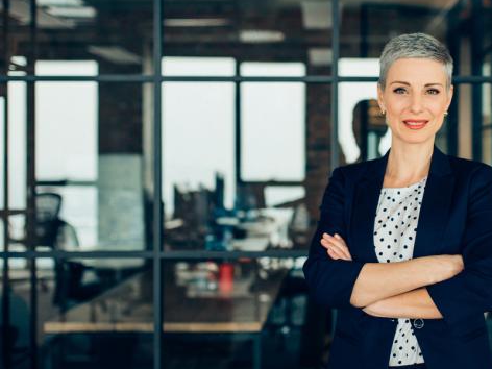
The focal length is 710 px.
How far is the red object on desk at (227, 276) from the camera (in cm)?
430.9
